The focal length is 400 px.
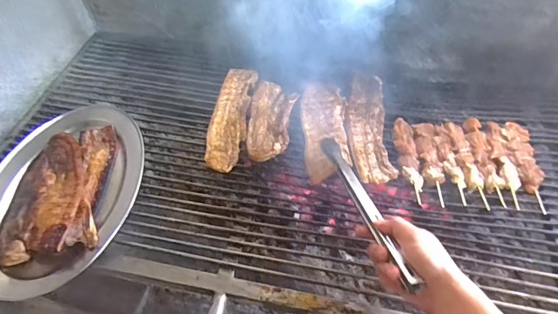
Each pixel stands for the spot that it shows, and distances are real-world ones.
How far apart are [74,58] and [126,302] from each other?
24.19 inches

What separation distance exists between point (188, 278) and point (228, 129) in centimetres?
30.8

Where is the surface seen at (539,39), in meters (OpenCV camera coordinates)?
(0.516, -0.232, 0.782)

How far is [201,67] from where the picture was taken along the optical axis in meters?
0.931

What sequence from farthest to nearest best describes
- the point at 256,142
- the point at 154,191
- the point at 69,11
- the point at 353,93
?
the point at 69,11 → the point at 353,93 → the point at 256,142 → the point at 154,191

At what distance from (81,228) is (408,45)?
0.723 metres

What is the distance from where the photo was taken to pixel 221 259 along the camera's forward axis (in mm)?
605

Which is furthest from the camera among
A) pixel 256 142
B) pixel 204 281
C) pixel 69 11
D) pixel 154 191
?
pixel 69 11

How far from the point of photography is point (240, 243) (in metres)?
0.633

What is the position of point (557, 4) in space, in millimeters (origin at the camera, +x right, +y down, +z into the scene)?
(513, -280, 729)

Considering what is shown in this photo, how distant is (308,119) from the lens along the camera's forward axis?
0.790 metres

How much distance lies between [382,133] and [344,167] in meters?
0.157

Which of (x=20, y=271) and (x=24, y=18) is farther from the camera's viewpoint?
(x=24, y=18)

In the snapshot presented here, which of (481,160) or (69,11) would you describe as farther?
(69,11)

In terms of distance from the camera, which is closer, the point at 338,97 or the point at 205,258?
the point at 205,258

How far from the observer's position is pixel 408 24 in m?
0.814

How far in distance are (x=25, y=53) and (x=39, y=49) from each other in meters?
0.040

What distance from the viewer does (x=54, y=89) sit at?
2.946ft

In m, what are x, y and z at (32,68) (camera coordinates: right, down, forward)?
(-0.533, -0.192, 0.857)

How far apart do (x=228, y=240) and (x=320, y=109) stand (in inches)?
12.96

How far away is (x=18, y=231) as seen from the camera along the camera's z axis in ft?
2.012

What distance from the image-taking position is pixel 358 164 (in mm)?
713

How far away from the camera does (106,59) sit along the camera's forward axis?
967 millimetres
